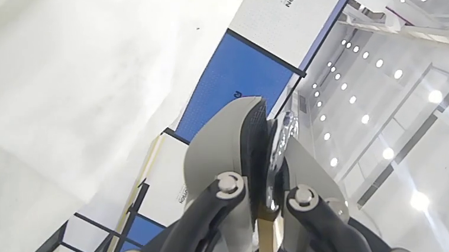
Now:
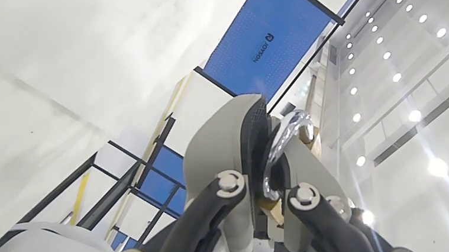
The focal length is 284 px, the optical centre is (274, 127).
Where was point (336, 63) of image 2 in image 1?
[307, 112]
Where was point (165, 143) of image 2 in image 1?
[140, 211]
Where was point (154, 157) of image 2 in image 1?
[128, 228]
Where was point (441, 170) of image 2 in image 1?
[422, 203]
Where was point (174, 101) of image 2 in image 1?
[147, 166]
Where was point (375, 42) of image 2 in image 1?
[340, 88]
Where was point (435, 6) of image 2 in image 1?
[388, 51]
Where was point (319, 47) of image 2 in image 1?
[287, 97]
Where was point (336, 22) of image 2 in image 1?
[298, 75]
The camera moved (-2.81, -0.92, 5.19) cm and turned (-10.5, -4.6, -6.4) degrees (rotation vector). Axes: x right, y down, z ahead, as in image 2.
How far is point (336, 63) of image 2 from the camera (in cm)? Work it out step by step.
Same point in image 1: (307, 112)
Lens distortion: small
With the camera's turn undone = (307, 112) rotated by (10.5, 4.6, 6.4) degrees = (336, 64)
Disparity in y = 64 − 63 = 1 px, too small to triangulate
Depth by eye ≈ 1317.3 cm
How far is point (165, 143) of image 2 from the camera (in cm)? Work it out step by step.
Same point in image 1: (140, 211)
Lens distortion: small
With the camera's turn undone = (140, 211) rotated by (10.5, 4.6, 6.4) degrees = (165, 142)
Disparity in y = 142 − 143 = -1 px, too small to triangulate
Depth by eye ≈ 494.5 cm
